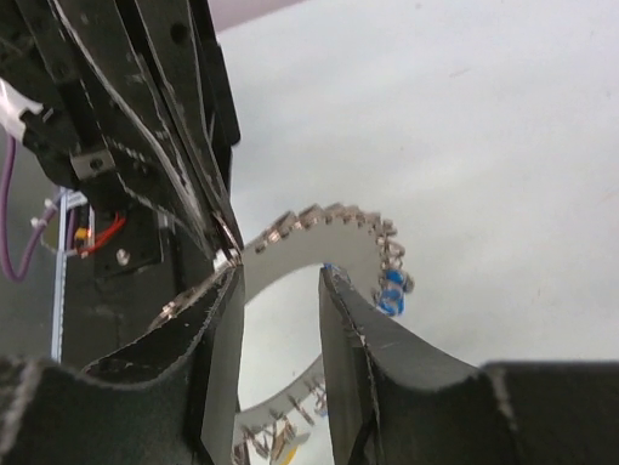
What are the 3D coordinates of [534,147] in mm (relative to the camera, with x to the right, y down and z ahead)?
(215, -81, 461)

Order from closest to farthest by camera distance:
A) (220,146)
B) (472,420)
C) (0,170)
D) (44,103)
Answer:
(472,420) → (220,146) → (44,103) → (0,170)

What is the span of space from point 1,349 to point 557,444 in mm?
543

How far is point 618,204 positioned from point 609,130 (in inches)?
3.37

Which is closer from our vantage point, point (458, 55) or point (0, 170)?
point (458, 55)

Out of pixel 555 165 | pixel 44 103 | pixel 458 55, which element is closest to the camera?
pixel 44 103

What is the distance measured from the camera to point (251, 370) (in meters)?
0.398

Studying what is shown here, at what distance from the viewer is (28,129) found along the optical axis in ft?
1.275

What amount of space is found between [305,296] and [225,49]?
0.398 metres

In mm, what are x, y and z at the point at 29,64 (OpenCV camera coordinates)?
(-173, -104, 281)

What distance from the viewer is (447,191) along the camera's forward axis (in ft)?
1.491

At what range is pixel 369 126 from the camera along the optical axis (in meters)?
0.517

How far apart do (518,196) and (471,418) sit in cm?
43.8

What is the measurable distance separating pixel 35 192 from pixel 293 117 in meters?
0.334

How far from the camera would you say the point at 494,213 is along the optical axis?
1.416 ft

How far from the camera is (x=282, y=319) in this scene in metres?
0.417

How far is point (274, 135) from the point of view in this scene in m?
0.539

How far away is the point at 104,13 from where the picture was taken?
0.165m

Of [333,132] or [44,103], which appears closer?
[44,103]

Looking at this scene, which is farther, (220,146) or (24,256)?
(24,256)

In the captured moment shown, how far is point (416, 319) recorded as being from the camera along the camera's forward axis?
0.393 meters

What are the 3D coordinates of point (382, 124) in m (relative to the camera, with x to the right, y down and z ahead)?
(0.079, -0.117, 0.515)

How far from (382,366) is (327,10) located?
65.6cm
